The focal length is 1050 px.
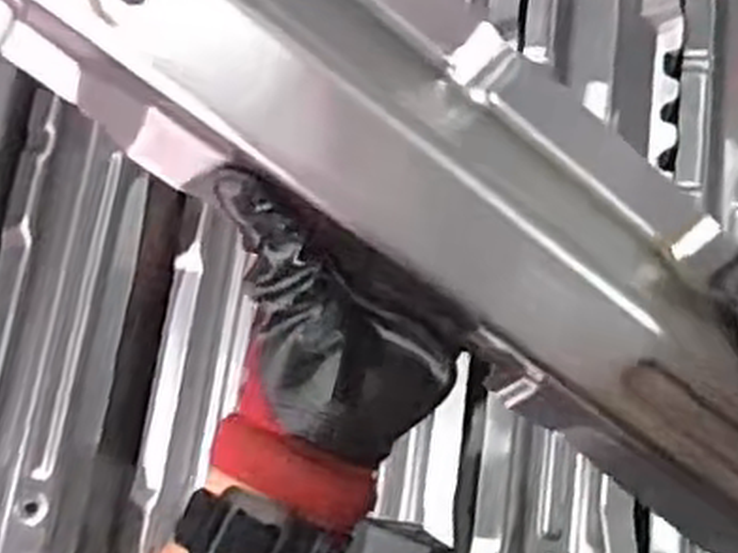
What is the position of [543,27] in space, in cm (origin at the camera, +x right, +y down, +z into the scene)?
(14.8, -20.8, 86.3)

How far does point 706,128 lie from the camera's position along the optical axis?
803mm

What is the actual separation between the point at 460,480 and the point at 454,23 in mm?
510

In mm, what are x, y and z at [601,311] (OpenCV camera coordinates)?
(84, 12, 367)

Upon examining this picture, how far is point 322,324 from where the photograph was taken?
1.315 feet

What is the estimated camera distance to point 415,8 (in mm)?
346

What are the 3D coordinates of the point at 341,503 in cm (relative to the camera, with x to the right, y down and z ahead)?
(-0.9, 9.0, 42.8)

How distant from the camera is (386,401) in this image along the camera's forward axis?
1.402ft

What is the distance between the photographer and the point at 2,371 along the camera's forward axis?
0.879 meters

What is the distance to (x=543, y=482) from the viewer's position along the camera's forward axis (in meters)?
0.793

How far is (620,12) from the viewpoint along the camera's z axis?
87.9cm

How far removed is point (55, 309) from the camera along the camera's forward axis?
2.949 ft

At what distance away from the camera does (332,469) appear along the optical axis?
0.429m

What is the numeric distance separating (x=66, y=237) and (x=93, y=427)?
6.48 inches

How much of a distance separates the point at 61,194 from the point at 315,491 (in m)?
0.552

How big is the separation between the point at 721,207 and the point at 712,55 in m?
0.124
